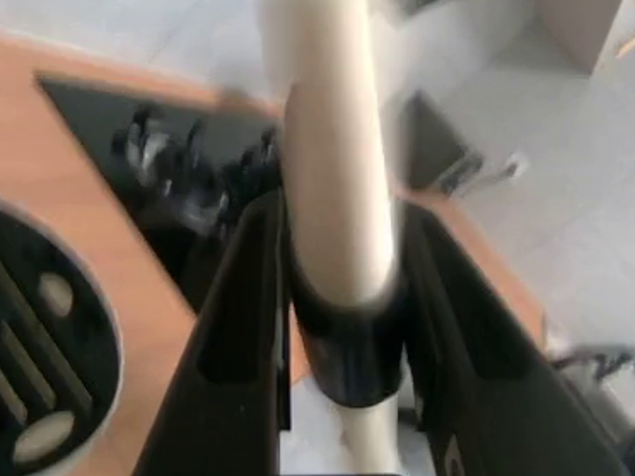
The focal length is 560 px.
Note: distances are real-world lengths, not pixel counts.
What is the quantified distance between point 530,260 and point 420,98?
0.617m

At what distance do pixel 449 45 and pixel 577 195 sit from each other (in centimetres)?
60.8

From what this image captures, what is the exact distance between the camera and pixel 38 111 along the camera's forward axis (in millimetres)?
663

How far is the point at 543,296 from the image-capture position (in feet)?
5.774

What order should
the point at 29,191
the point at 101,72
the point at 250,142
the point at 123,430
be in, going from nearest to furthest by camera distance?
1. the point at 123,430
2. the point at 29,191
3. the point at 101,72
4. the point at 250,142

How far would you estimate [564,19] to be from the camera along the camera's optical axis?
152.1 cm

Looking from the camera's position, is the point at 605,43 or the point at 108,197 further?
the point at 605,43

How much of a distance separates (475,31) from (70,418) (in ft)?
5.207

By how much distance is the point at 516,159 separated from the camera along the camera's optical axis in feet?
5.752

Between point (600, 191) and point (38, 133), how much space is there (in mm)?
1567

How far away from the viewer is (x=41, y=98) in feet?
2.259

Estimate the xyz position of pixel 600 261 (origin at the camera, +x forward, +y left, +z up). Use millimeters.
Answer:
(1693, -851, -72)

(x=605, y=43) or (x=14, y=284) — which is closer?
(x=14, y=284)

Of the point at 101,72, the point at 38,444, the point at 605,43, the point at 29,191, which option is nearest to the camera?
the point at 38,444

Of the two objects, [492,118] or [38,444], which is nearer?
[38,444]

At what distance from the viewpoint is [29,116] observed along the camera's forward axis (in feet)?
2.112

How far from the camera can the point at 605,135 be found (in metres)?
1.660

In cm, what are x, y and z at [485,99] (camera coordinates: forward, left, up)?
(178.5, -53.4, 44.1)

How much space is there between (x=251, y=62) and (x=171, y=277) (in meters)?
0.653

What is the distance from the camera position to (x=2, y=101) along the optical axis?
0.625 meters

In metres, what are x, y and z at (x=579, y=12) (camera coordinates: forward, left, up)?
(1.406, -0.656, 0.566)

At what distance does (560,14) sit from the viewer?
4.968ft

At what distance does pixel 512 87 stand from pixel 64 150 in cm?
147.5
